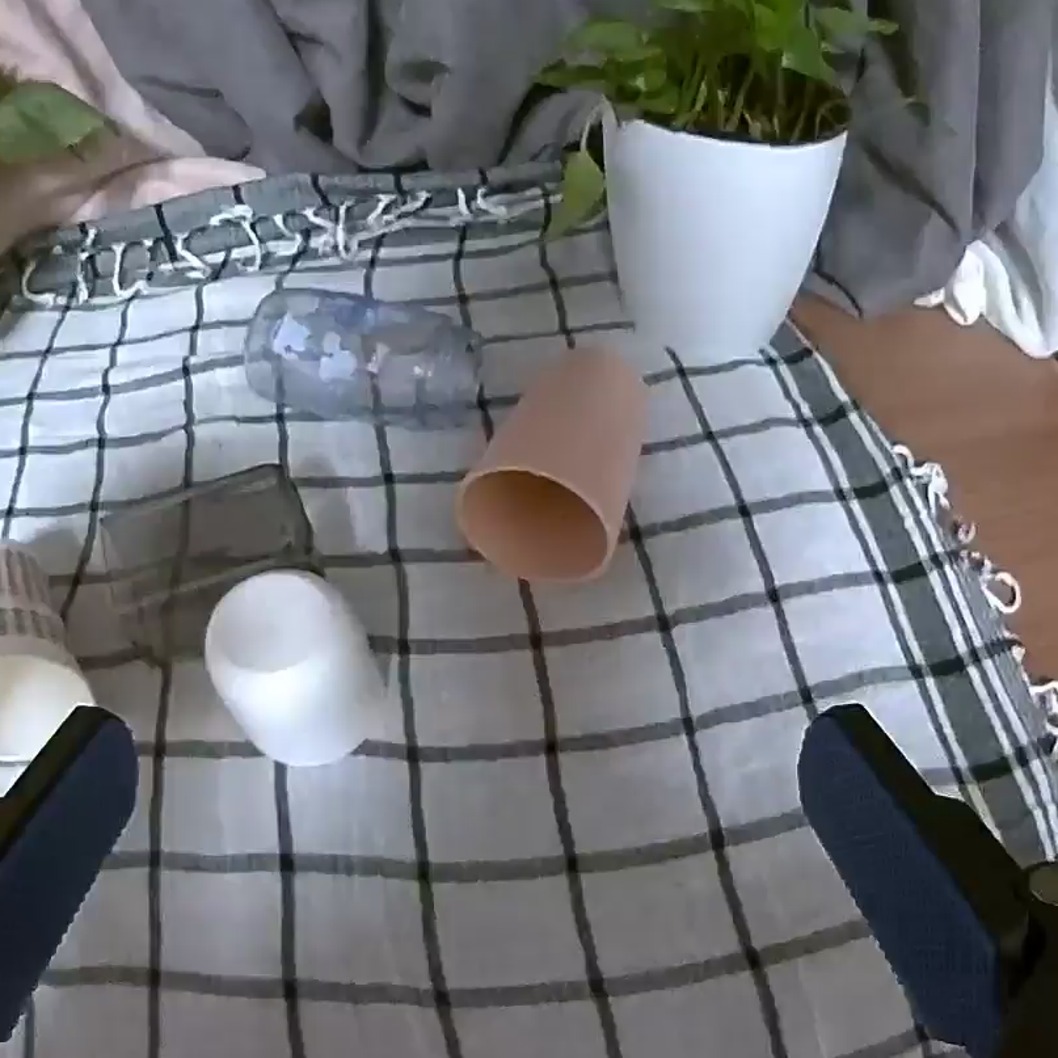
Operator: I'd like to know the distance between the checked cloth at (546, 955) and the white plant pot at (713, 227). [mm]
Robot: 358
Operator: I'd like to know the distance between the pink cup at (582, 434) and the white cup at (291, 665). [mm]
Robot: 163
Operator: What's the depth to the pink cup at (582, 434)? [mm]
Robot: 360
